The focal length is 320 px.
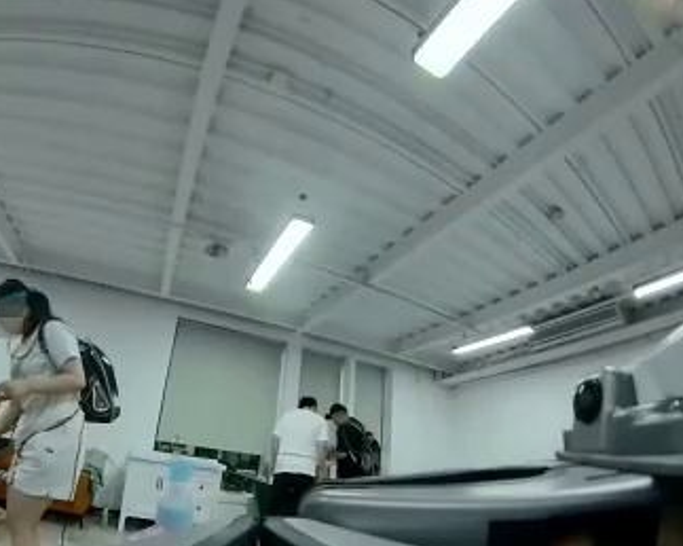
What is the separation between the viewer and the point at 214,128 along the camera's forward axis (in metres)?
2.024

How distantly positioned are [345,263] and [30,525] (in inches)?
128.08

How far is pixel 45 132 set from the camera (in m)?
1.721

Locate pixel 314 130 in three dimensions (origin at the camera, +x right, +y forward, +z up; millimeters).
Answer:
(-146, 2126, 935)

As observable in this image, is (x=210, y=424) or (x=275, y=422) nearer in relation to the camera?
(x=210, y=424)

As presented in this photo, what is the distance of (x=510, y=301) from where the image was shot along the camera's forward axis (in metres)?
3.831

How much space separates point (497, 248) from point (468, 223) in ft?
1.695

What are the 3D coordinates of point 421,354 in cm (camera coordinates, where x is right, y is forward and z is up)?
(131.8, 513.6, -124.9)

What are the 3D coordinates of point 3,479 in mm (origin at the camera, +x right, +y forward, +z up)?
(-2784, 1304, -1585)

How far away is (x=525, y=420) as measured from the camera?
4236mm

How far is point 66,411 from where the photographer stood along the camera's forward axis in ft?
2.680

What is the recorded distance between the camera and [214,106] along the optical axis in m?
1.902

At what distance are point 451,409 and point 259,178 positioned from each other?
4.922 metres

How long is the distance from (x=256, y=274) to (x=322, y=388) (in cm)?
224.2

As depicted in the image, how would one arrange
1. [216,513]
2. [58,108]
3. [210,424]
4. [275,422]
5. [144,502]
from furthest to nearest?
[275,422] → [210,424] → [216,513] → [144,502] → [58,108]

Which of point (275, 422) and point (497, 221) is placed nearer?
point (497, 221)

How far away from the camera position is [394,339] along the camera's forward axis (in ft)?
16.533

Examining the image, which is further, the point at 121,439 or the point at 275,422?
the point at 275,422

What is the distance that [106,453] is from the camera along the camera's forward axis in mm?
2240

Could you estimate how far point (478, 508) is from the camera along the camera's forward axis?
0.065 meters

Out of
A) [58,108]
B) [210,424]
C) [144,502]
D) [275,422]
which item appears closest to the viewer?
[58,108]

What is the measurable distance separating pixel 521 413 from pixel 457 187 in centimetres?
359.0

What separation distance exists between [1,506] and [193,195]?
3.317m
